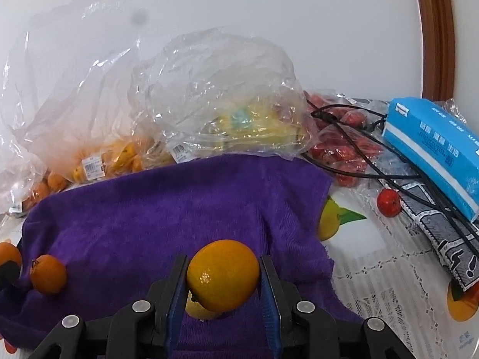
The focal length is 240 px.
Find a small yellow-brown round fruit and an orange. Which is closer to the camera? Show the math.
Small yellow-brown round fruit: at (48, 273), depth ≈ 17.9 cm
Orange: at (224, 270), depth ≈ 9.8 cm
Depths: 9.8 < 17.9
Closer to the camera: orange
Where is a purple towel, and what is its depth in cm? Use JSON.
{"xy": [119, 234], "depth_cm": 24.6}
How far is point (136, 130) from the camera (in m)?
0.271
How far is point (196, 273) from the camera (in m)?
0.100
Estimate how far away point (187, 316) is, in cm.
16.1
